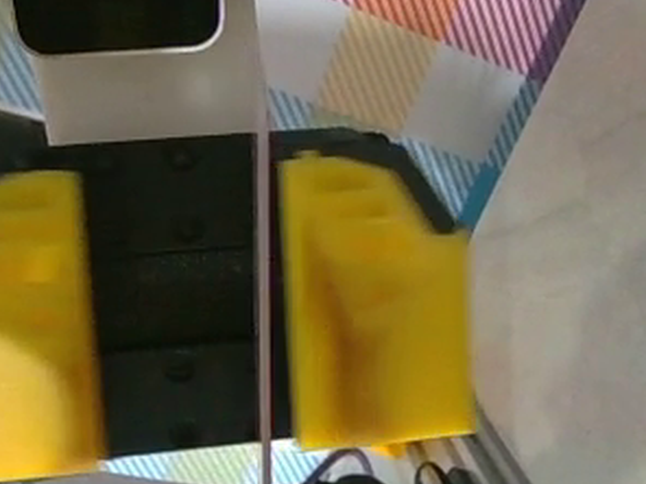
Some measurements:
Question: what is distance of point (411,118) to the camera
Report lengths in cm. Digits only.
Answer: 78.8

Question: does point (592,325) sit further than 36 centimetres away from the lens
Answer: yes

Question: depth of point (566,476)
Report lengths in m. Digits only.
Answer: 0.554

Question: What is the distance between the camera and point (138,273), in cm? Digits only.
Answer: 17.9

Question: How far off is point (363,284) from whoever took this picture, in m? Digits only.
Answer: 0.122

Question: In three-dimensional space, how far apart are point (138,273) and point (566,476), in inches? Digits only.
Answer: 17.5

